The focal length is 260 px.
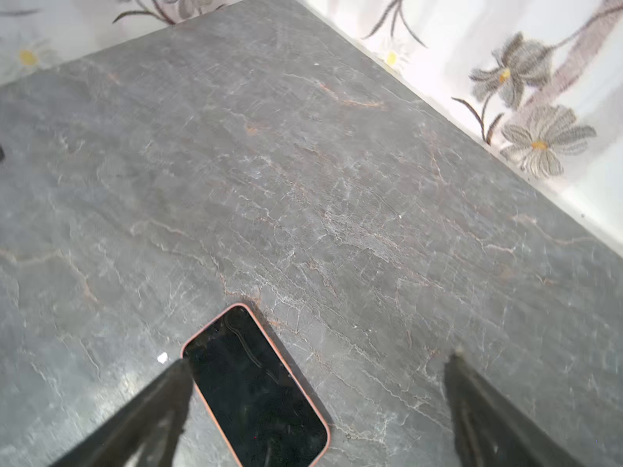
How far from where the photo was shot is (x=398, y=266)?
0.32 metres

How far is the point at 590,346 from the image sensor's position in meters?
0.30

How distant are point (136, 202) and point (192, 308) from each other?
14.9cm

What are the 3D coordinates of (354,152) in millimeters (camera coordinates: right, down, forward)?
(64, -112, 384)

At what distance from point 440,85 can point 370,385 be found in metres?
0.46

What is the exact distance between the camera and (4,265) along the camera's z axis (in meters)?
0.29

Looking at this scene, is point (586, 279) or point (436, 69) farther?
point (436, 69)

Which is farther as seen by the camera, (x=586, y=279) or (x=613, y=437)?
(x=586, y=279)

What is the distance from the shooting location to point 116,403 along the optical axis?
250 mm

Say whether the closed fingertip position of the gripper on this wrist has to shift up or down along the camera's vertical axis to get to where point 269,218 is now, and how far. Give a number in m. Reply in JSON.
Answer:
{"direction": "up", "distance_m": 0.065}

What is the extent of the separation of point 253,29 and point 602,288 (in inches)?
25.83

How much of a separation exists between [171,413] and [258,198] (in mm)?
275

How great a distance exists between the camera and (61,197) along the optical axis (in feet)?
1.07

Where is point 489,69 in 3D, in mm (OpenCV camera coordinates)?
(268, -232, 385)

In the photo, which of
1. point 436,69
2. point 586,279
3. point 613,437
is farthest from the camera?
point 436,69

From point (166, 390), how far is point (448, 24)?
531 millimetres

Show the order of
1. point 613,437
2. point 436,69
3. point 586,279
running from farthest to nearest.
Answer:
point 436,69 → point 586,279 → point 613,437

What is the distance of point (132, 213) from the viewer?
32.4cm

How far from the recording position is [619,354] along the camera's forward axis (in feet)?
0.97

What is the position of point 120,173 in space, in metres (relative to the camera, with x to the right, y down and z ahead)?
(-0.246, -0.073, 0.345)

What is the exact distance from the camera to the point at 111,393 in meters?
0.25

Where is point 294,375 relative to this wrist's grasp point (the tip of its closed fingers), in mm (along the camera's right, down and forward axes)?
(-17, 85, 172)

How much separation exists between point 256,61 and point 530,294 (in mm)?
519

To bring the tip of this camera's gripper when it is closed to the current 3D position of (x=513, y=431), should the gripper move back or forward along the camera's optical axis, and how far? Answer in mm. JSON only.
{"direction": "back", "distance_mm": 32}

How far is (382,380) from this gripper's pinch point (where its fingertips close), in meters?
0.21

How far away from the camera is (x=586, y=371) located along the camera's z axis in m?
0.28
